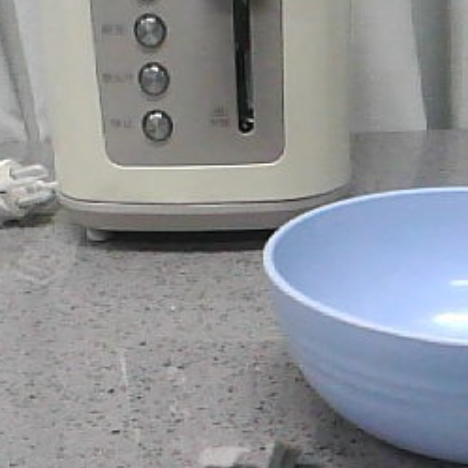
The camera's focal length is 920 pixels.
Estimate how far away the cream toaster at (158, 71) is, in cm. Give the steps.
Physical span: about 13.8 cm
Edge pixels: (47, 71), (348, 71)
Span in the image = 348 - 47 = 301 px
Distance from the camera = focal length * physical span / span in the image = 920 * 13.8 / 301 = 42.2 cm
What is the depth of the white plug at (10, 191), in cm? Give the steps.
Physical span: about 3.2 cm
Edge pixels: (4, 161), (16, 220)
Span in the image = sqrt((16 - 4)^2 + (220 - 161)^2) = 60 px
Distance from the camera = focal length * physical span / span in the image = 920 * 3.2 / 60 = 49.1 cm
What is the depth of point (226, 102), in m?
0.415
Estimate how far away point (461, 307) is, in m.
0.340
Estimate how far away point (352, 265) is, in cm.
33.1
